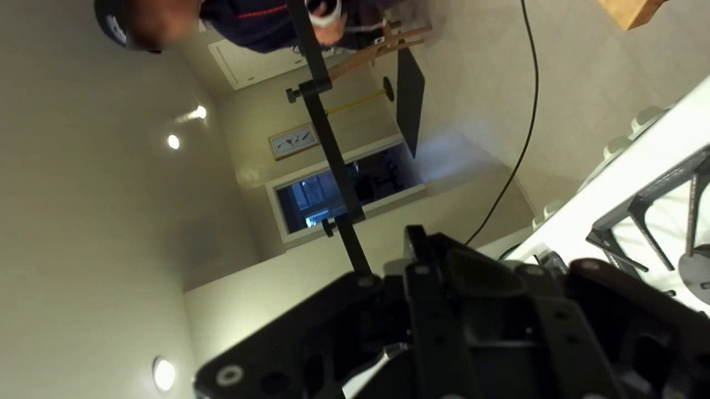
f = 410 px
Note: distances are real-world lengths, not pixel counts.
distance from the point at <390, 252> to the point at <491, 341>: 261.4cm.
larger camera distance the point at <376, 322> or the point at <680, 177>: The point at <680, 177>.
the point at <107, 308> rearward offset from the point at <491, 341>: 165.1cm.
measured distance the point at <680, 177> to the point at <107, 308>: 200.1cm.
